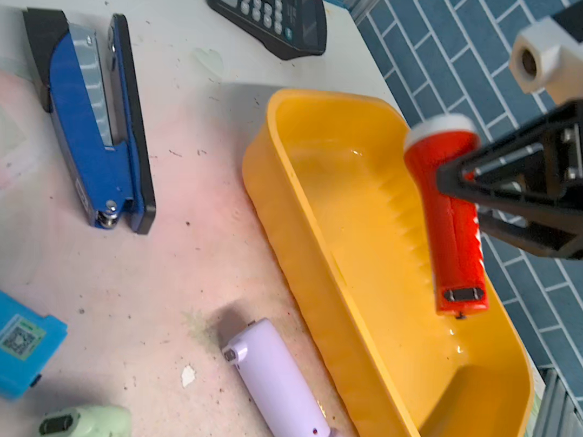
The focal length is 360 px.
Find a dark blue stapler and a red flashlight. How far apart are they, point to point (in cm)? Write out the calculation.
Dark blue stapler: at (110, 170), depth ≈ 22.3 cm
Red flashlight: at (442, 138), depth ≈ 21.9 cm
Difference in the image plane ≈ 20.3 cm
Depth difference = 22.3 − 21.9 = 0.4 cm
Straight-line distance = √(difference in the image plane² + depth difference²) = √(20.3² + 0.4²) = 20.3 cm
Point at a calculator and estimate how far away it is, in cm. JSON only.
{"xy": [276, 12], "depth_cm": 42.8}
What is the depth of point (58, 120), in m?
0.221
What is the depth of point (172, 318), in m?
0.242
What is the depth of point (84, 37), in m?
0.244
